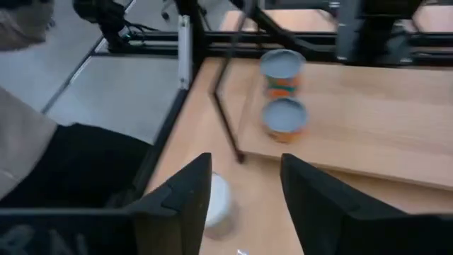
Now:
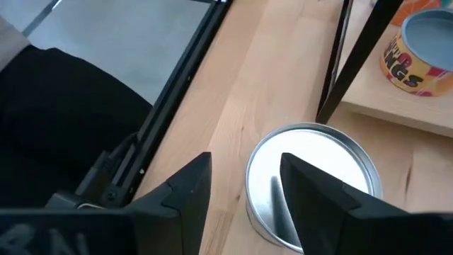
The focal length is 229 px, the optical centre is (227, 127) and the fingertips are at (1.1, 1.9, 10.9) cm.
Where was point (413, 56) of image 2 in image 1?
[266, 125]
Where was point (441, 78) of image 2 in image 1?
[285, 134]
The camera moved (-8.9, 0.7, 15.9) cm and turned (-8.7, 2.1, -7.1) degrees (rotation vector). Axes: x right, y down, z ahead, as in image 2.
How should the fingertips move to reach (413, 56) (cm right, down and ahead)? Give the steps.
Match in image 1: (266, 125)
Lens distortion: small
With the camera's turn undone = (266, 125) rotated by (8.7, -2.1, 7.1) degrees = (260, 94)
Disparity in x = 260 - 413 = -153 px
Pixels from centre = 260 - 227 = 33 px
Depth = (focal length · move right - pixels from centre · move ahead) / disparity = (229 · (-8.9) - 33 · 15.9) / (-153) = (-2038.1 - 524.7) / (-153) = -2562.8 / (-153) = 16.8 cm
Right of the camera ≈ 13.9 cm
Down from the camera ≈ -5.3 cm
Offset = (right, down, depth) - fingertips = (13.9, -5.3, 16.8) - (1.1, 1.9, 10.9) = (12.8, -7.2, 5.9) cm
Between the fingers? no
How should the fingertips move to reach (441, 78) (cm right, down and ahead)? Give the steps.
Match in image 1: (285, 134)
Lens distortion: small
With the camera's turn undone = (285, 134) rotated by (8.7, -2.1, 7.1) degrees = (277, 106)
Disparity in x = 277 - 441 = -164 px
Pixels from centre = 277 - 227 = 50 px
Depth = (focal length · move right - pixels from centre · move ahead) / disparity = (229 · (-8.9) - 50 · 15.9) / (-164) = (-2038.1 - 795) / (-164) = -2833.1 / (-164) = 17.3 cm
Right of the camera ≈ 16.4 cm
Down from the camera ≈ -3.8 cm
Offset = (right, down, depth) - fingertips = (16.4, -3.8, 17.3) - (1.1, 1.9, 10.9) = (15.3, -5.7, 6.4) cm
Between the fingers? no
